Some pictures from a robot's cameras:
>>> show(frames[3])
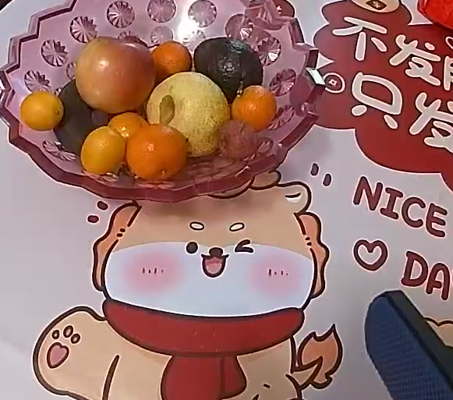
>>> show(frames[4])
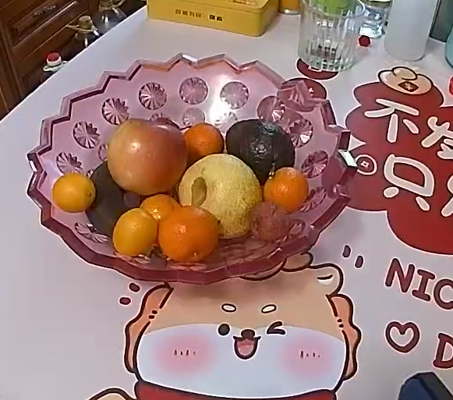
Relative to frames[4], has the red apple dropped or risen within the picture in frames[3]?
Risen.
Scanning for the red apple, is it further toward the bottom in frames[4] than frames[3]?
Yes.
